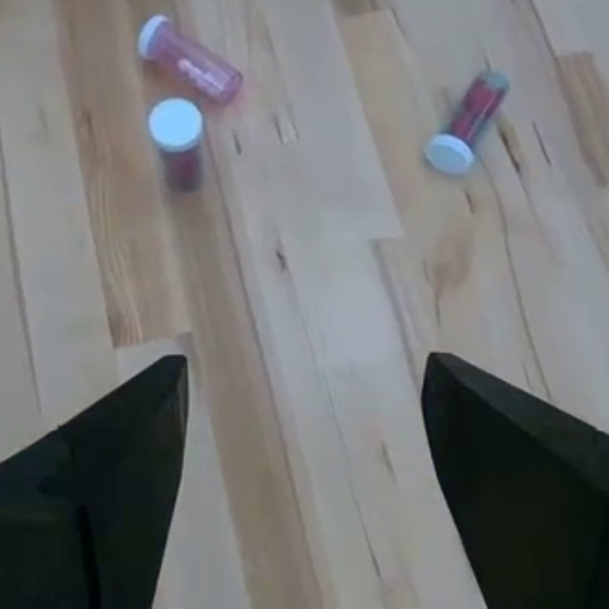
I want to know the distance between the gripper fingertips and the pink bottle at 166,49. Report lengths in cm.
Answer: 30.1 centimetres.
